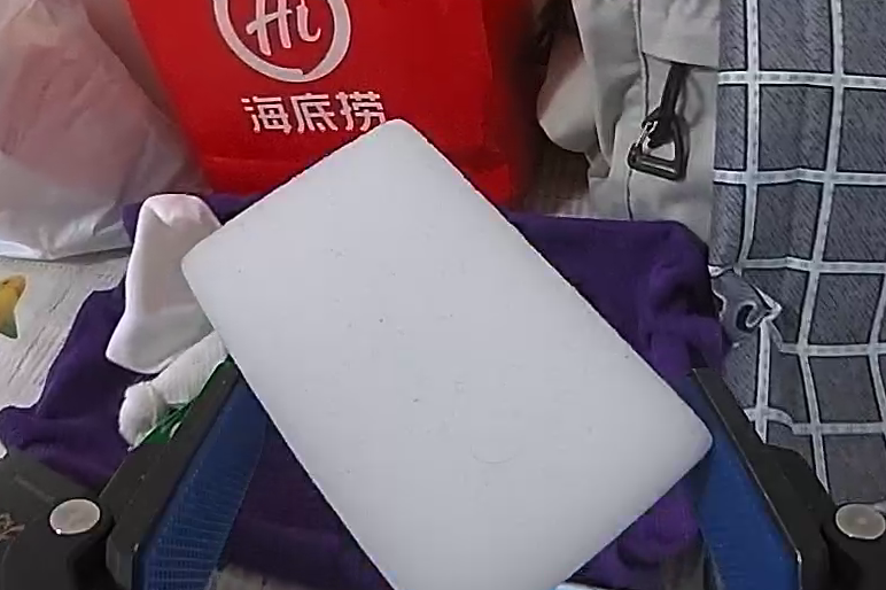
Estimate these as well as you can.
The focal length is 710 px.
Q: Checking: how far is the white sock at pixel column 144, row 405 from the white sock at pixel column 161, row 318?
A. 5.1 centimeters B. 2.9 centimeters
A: A. 5.1 centimeters
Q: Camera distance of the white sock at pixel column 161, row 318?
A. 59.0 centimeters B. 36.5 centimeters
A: B. 36.5 centimeters
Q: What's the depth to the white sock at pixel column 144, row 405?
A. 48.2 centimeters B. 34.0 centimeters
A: B. 34.0 centimeters
